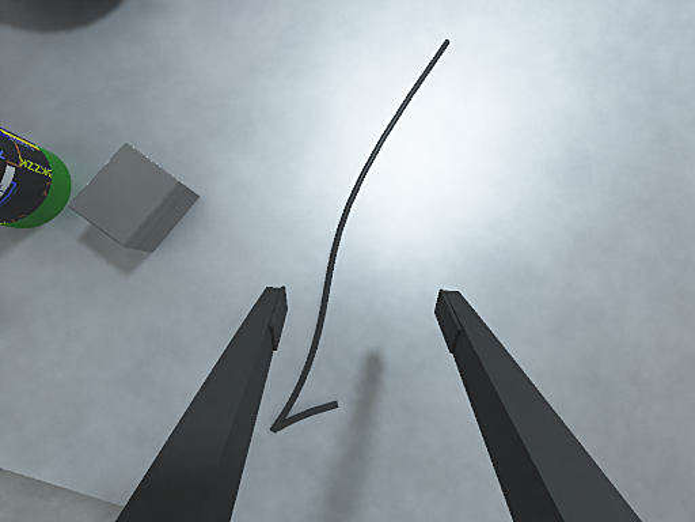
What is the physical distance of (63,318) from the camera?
0.194 metres

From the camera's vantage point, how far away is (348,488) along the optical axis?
20.1 cm

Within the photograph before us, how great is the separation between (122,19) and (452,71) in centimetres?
25.9

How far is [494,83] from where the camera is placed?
0.238 m

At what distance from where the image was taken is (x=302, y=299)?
209 mm

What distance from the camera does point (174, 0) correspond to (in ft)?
0.721

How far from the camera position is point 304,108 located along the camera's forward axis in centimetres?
22.2

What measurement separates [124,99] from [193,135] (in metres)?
0.056

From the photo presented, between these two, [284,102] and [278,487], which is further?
[284,102]

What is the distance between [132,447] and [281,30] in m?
0.324

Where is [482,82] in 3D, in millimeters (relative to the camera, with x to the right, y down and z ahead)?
(113, -149, 237)

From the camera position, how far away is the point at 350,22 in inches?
9.10

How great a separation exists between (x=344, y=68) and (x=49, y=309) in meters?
0.276

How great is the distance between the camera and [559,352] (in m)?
0.223

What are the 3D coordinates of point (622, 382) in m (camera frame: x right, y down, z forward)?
(0.218, 0.096, 0.226)

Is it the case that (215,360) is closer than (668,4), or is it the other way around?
(215,360)

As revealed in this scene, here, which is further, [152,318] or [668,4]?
[668,4]

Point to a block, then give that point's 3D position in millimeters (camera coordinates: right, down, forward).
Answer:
(133,200), at (-132, -37, 175)
